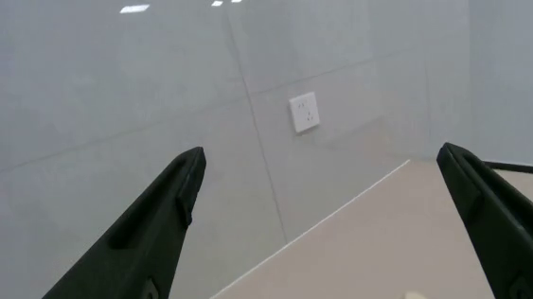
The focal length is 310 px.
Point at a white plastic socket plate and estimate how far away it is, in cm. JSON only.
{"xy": [304, 105], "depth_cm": 79.0}
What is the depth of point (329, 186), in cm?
89.7
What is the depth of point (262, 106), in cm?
70.5
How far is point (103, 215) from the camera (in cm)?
51.8
